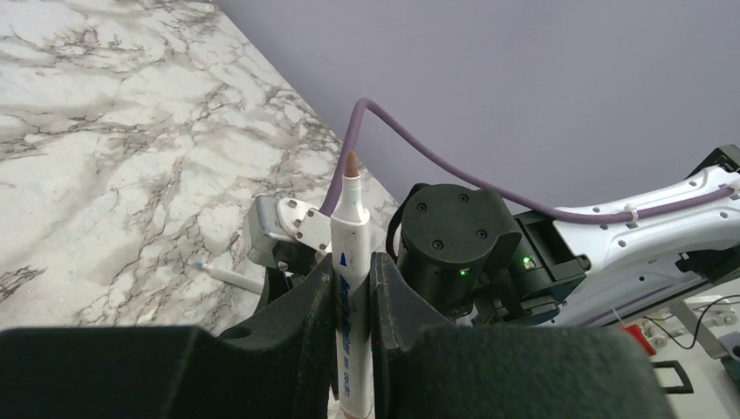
* **the spot at pixel 313,98 camera distance:** 80.1 cm
* **the spot at pixel 457,285 depth from viewpoint:** 23.0 cm
* **range the spot at pixel 313,98 to the spot at pixel 508,92:** 39.1 cm
* **depth reading for the spot at pixel 139,83:** 47.6 cm
* **depth order the spot at pixel 451,315 vs the spot at pixel 508,92 - farther:** the spot at pixel 508,92
* **the spot at pixel 587,27 depth from viewpoint:** 60.5 cm
* **camera depth of the spot at pixel 235,143:** 53.7 cm
* **the spot at pixel 235,143 / the spot at pixel 139,83 distance:** 13.5 cm
